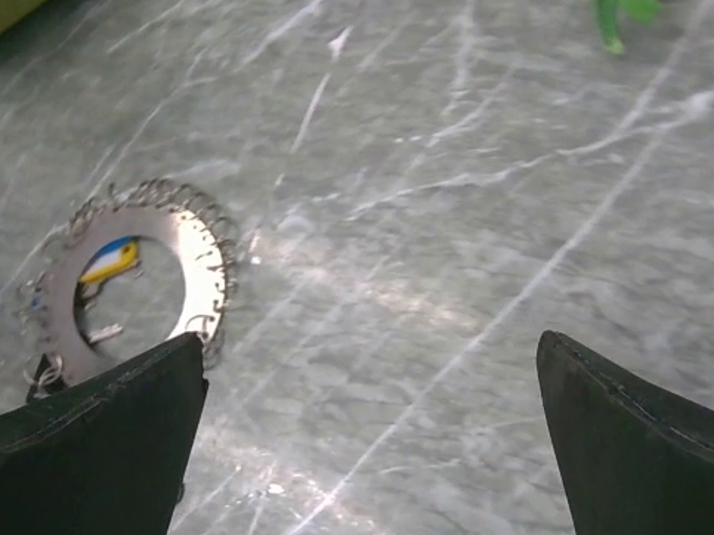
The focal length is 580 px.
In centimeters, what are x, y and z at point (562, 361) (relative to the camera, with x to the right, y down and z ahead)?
(4.6, 2.1, 12.8)

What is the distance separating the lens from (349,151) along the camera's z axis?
0.383 m

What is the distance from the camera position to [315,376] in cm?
35.4

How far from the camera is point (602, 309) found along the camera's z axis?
1.021ft

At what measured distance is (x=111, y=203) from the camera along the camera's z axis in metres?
0.434

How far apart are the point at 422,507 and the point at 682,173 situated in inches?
9.28

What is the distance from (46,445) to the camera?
85mm

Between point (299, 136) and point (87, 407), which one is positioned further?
point (299, 136)

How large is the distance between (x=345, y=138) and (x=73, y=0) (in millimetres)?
291

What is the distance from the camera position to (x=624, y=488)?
0.093m

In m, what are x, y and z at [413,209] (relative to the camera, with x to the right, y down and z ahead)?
(0.035, -0.036, 0.360)

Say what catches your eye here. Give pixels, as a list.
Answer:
- keyring [189, 266]

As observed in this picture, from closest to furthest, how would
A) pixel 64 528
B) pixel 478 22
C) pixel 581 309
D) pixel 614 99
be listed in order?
1. pixel 64 528
2. pixel 581 309
3. pixel 614 99
4. pixel 478 22

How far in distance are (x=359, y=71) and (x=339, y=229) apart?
112 millimetres

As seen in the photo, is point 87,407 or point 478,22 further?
point 478,22

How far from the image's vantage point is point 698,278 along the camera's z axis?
29.9 centimetres

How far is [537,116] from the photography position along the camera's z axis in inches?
13.75

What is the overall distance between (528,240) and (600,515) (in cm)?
24.3
